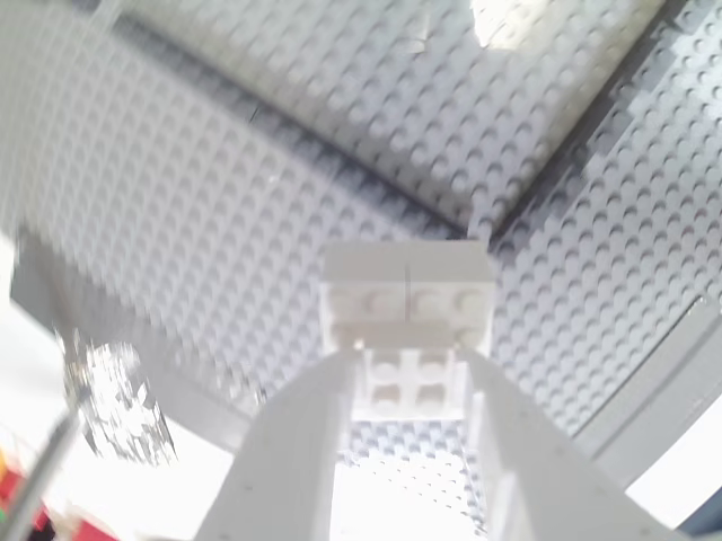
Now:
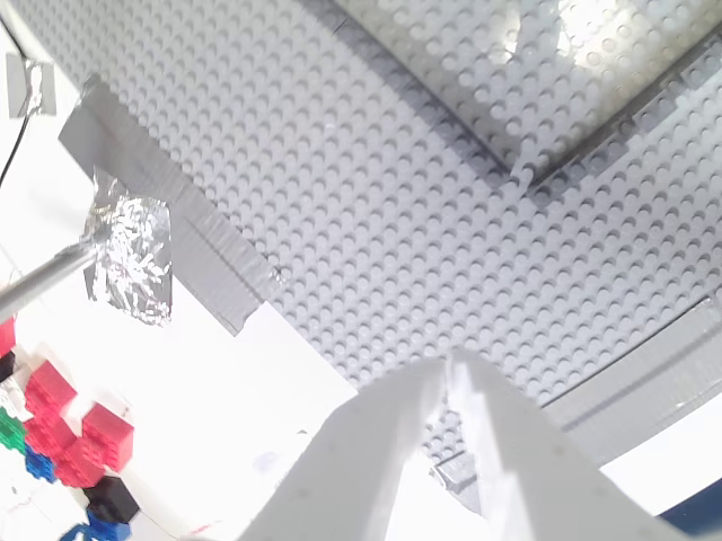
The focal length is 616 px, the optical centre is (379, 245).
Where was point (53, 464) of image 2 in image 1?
out of view
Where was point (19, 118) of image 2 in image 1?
out of view
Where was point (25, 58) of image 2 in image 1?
out of view
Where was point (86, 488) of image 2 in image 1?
out of view
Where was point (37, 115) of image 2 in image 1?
out of view
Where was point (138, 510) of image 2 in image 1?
out of view
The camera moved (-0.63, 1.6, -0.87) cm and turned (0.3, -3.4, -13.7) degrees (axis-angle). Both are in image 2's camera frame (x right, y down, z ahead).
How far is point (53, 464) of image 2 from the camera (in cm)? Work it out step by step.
Match in image 1: out of view, so can't triangulate
Estimated depth ≈ 36.3 cm
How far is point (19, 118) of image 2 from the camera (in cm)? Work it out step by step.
Match in image 1: out of view, so can't triangulate
Estimated depth ≈ 28.2 cm
